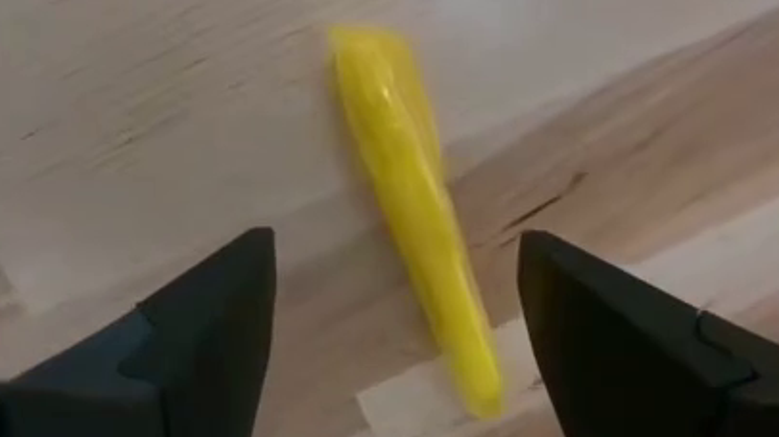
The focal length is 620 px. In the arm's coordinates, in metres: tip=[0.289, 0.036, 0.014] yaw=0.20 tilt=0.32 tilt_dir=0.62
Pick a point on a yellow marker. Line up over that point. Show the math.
Yellow marker: at (388, 108)
Spot straight below the gripper: (400, 255)
Error right in the picture ≈ -0.004 m
Error up in the picture ≈ 0.027 m
Picture right, in the arm's axes = (cos(yaw), sin(yaw)) = (cos(0.20), sin(0.20)) = (0.980, 0.199)
Picture up, in the arm's axes = (-sin(yaw), cos(yaw)) = (-0.199, 0.980)
Move = error right × picture right + error up × picture up = -0.004 × (0.980, 0.199) + 0.027 × (-0.199, 0.980) = (-0.009, 0.026) m
New position = tip + move = (0.289, 0.036) + (-0.009, 0.026) = (0.280, 0.062) m
Length of the move = √((-0.009)² + 0.026²) = 0.028 m
Lined up before the move (within 0.02 m)? 0.028 ≥ 0.02, so no
